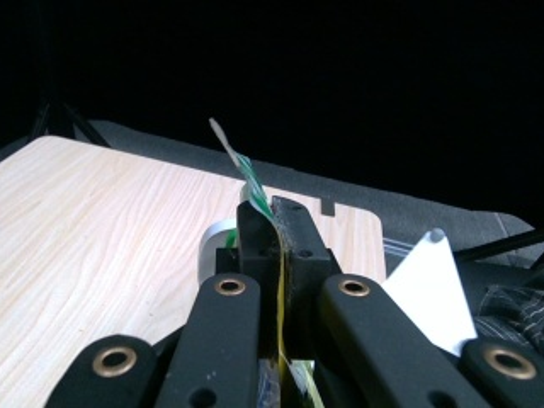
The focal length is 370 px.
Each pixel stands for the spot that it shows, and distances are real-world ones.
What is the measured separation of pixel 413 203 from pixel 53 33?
5.547 ft

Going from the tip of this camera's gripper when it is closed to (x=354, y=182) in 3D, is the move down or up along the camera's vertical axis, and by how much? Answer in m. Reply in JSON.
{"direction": "up", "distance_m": 0.090}

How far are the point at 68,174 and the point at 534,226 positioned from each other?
5.392 feet

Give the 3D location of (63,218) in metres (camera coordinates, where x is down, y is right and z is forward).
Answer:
(0.020, -0.280, 0.468)

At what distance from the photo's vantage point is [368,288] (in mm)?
75

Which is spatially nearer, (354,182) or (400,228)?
(354,182)

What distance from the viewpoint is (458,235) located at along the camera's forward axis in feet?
5.497

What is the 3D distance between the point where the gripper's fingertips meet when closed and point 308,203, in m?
0.481

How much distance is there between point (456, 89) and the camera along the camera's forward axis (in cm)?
123.4

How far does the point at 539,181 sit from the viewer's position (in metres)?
1.373

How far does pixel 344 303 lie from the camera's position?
0.228ft

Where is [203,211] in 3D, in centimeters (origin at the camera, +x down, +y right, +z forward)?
(1.1, -10.1, 53.0)

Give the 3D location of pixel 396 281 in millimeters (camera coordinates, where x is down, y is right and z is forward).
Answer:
(36, 57, 176)

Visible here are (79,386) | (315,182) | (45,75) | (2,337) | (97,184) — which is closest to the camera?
(79,386)

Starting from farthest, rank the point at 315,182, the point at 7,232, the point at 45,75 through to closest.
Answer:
1. the point at 315,182
2. the point at 45,75
3. the point at 7,232

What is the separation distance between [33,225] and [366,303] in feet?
1.641

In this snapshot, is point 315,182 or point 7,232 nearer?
point 7,232

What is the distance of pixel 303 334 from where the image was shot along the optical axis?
8.5cm

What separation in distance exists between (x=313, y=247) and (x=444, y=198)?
5.030 ft

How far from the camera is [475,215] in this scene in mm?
1842

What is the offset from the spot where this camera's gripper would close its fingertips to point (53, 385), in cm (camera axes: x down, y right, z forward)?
(15.5, -19.3, 19.3)

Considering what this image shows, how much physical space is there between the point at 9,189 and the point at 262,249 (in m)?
0.551

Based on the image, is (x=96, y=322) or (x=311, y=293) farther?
(x=96, y=322)

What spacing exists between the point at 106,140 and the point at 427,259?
1721mm

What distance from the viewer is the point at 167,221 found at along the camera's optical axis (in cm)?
49.9

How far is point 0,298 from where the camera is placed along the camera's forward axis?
0.360 metres

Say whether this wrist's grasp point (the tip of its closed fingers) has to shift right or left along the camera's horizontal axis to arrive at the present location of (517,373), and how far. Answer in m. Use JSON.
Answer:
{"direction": "right", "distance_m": 0.037}
